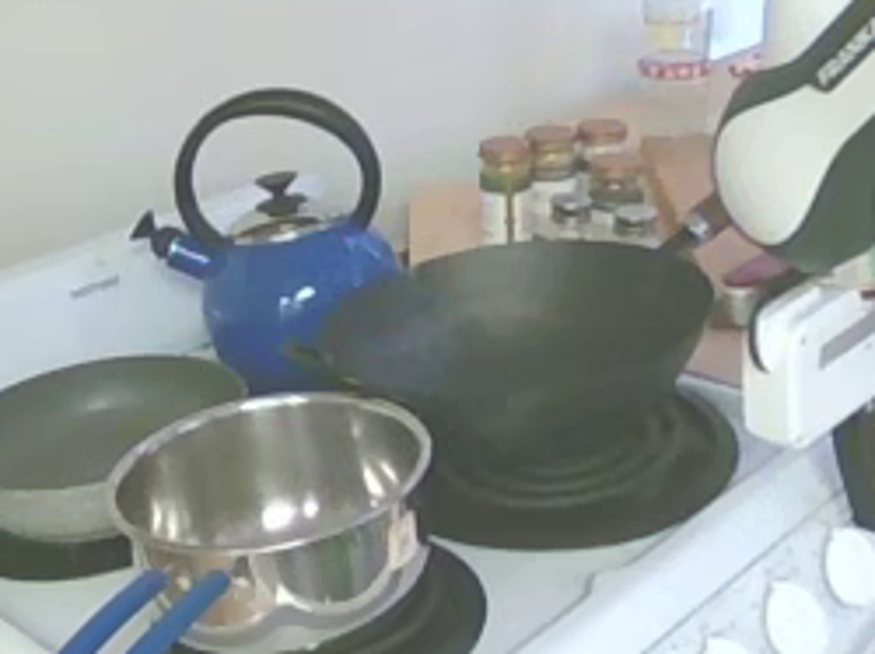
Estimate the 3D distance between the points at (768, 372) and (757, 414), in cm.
2.7
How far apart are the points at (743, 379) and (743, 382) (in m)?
0.002
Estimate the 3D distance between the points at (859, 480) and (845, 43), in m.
0.35
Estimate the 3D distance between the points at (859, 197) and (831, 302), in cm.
16.1
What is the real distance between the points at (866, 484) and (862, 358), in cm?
9.8
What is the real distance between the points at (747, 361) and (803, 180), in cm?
16.7
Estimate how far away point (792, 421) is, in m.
0.75
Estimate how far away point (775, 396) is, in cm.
74.8
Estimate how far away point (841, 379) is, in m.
0.77
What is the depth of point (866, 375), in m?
0.79
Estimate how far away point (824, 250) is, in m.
0.63
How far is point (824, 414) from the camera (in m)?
0.76
